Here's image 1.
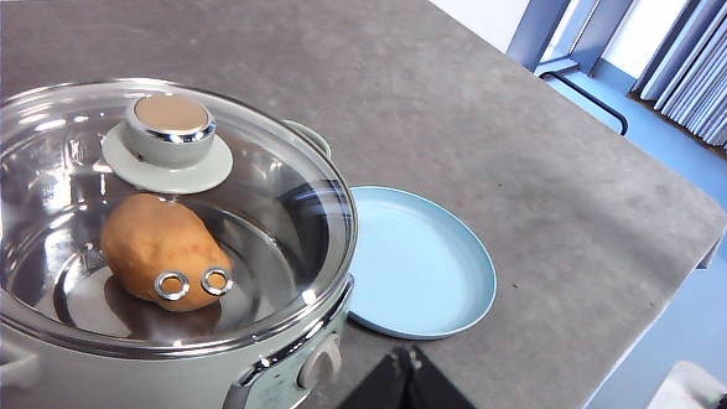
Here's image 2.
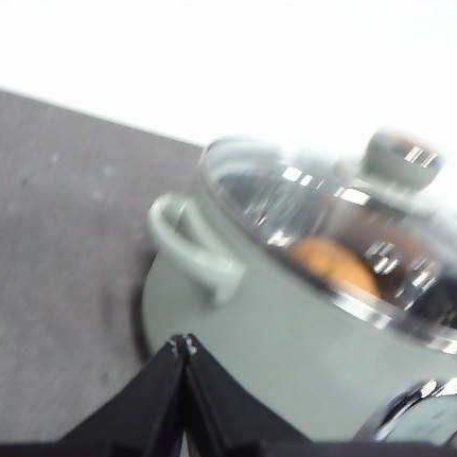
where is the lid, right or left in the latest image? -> Right.
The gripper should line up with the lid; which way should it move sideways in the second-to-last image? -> Left.
